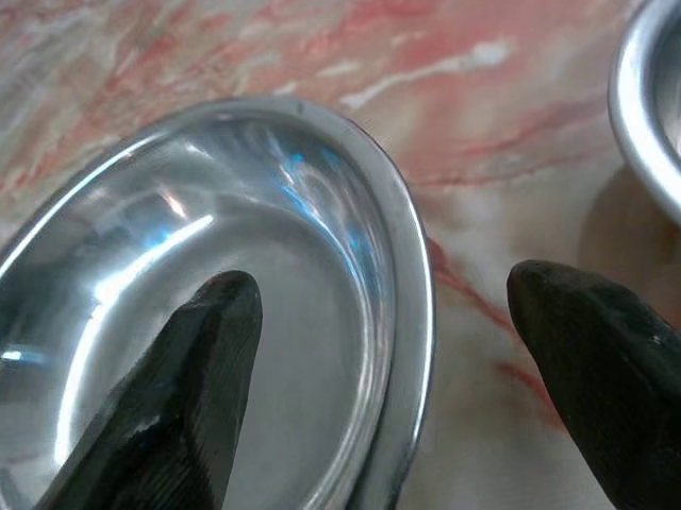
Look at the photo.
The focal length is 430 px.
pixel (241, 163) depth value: 0.160 m.
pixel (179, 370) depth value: 0.063 m.
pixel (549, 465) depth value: 0.101 m.
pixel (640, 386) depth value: 0.061 m.
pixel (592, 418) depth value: 0.073 m.
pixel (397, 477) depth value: 0.075 m.
